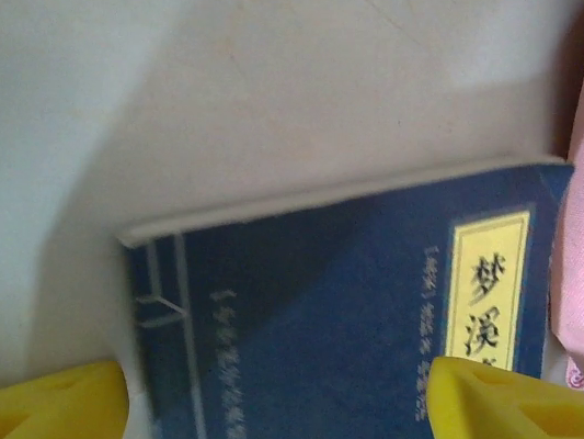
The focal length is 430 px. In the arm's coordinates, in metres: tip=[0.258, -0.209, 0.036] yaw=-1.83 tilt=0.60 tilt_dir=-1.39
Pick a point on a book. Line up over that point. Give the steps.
Book: at (345, 330)
Going straight down, the gripper lands at: (261, 364)
Gap right in the picture ≈ 0.024 m
Gap up in the picture ≈ 0.002 m
Picture right, in the arm's axes = (cos(yaw), sin(yaw)) = (cos(-1.83), sin(-1.83)) = (-0.256, -0.967)
Picture up, in the arm's axes = (-sin(yaw), cos(yaw)) = (0.967, -0.256)
Move = gap right × picture right + gap up × picture up = 0.024 × (-0.256, -0.967) + 0.002 × (0.967, -0.256) = (-0.004, -0.024) m
Target = tip + move = (0.258, -0.209) + (-0.004, -0.024) = (0.254, -0.233) m
Length of the move = √((-0.004)² + (-0.024)²) = 0.024 m
Lined up before moving (within 0.02 m)? 0.024 ≥ 0.02, so no
